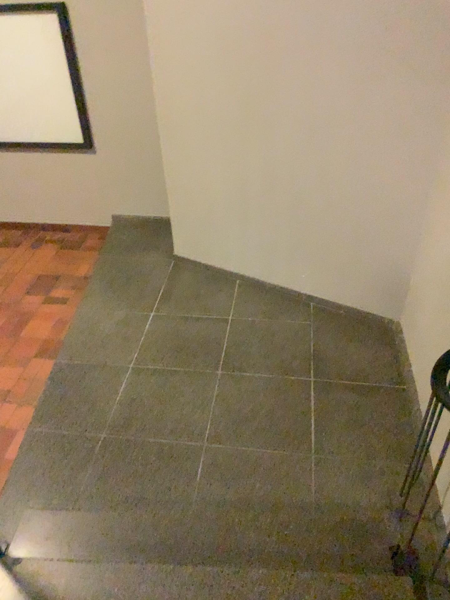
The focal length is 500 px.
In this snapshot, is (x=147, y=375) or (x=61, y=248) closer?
(x=147, y=375)

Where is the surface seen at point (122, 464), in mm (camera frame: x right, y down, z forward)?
(-539, 900, 2637)

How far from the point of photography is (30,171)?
4668 mm

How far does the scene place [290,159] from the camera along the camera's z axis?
3.17m

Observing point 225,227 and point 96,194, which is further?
point 96,194

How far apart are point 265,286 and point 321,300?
17.8 inches

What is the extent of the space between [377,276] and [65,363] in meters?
2.12

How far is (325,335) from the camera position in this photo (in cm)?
338

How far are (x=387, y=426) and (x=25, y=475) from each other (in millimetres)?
1950

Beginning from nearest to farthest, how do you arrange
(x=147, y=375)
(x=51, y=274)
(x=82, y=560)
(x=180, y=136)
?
(x=82, y=560), (x=147, y=375), (x=180, y=136), (x=51, y=274)

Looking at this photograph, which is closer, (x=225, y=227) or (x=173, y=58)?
(x=173, y=58)

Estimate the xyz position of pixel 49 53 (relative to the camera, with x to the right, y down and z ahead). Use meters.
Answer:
(-1.40, -1.92, 4.01)

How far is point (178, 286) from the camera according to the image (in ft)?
12.8

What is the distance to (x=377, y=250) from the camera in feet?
10.5

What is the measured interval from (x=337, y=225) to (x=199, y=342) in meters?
1.20

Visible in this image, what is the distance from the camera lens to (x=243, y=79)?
305cm

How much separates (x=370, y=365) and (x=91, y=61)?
3.15 m

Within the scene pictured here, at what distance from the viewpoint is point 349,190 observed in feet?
10.1

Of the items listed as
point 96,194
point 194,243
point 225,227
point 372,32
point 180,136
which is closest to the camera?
point 372,32

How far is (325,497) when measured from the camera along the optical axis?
240 centimetres

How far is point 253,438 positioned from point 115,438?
77 centimetres

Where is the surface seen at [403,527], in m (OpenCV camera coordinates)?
(0.79, 1.03, 2.20)

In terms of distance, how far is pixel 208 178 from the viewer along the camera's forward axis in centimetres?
359
